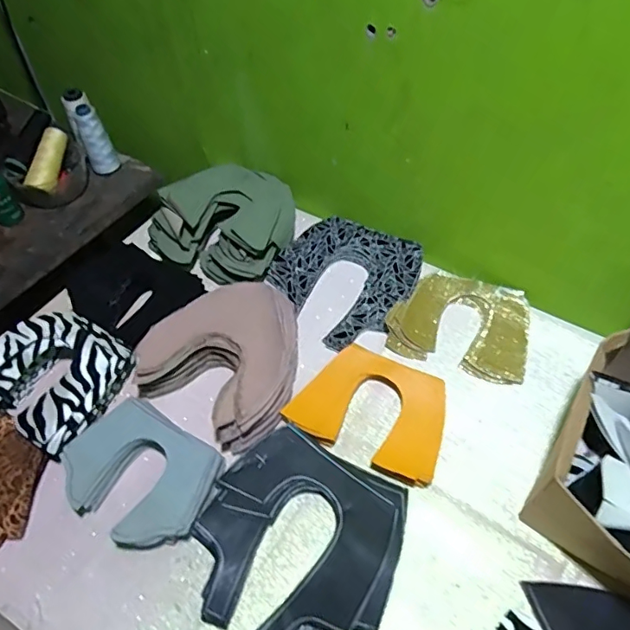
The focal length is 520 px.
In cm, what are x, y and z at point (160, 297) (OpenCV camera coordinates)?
(-20.6, -2.4, 70.0)

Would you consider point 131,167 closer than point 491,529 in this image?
No

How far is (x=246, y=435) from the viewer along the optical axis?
569mm

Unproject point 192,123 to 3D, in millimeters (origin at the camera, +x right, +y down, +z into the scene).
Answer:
(-189, -297, 811)

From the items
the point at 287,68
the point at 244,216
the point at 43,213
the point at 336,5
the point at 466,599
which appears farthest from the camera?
the point at 43,213

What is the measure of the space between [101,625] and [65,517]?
0.115 m

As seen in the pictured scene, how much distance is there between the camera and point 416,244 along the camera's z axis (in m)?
0.710

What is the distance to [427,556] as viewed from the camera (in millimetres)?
499

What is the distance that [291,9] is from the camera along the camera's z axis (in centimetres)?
57.6

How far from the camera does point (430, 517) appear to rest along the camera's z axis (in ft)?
1.703

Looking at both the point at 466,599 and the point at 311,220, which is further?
the point at 311,220

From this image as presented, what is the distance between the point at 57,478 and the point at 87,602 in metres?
0.136

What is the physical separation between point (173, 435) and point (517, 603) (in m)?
0.370

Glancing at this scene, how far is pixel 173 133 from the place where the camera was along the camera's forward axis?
2.792 ft

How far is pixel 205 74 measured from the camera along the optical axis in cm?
71.9

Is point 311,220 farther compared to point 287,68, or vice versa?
point 311,220

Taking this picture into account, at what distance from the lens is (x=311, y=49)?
0.595 m

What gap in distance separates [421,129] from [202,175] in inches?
12.30

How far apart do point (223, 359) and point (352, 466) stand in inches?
7.88

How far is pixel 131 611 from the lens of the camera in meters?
0.486

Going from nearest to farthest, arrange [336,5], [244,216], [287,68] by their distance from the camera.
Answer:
[336,5], [287,68], [244,216]

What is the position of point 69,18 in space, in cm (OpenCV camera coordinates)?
(-38.0, -45.9, 81.1)

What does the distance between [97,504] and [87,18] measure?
711mm
